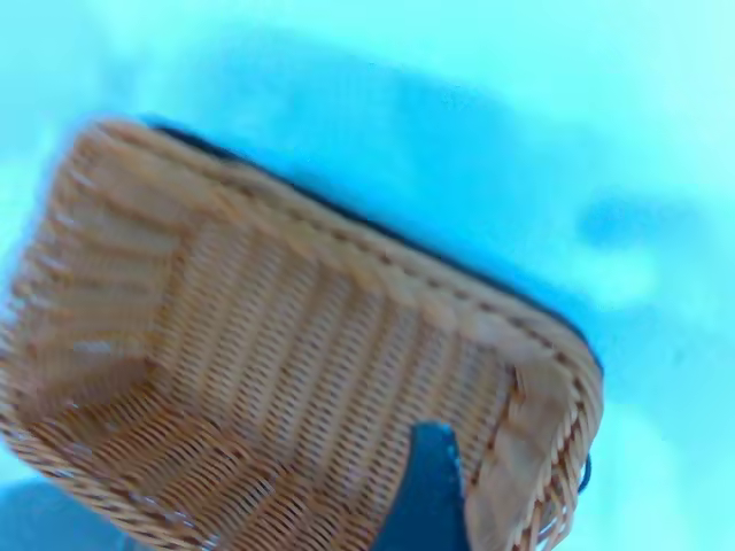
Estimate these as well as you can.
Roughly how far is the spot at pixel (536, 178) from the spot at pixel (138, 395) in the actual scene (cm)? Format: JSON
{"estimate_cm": 28.9}
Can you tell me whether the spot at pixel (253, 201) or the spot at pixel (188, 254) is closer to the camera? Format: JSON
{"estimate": "spot at pixel (253, 201)"}
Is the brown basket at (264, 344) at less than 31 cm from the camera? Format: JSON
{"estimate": false}
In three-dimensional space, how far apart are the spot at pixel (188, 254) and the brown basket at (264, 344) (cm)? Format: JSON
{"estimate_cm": 7.9}
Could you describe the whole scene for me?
A tan, roughly rectangular wicker container sits tilted on a bright, blue-tinted surface. A dark blue finger-like part reaches in from the bottom edge, and the picture is somewhat blurry.
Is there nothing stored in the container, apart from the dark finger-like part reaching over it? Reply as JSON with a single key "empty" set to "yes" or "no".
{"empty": "yes"}
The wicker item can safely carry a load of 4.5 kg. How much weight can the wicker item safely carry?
4.5 kg
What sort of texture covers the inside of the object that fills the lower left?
It has a woven wicker texture with rows of interlaced strands.
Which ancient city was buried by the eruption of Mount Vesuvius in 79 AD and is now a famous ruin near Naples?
Pompeii
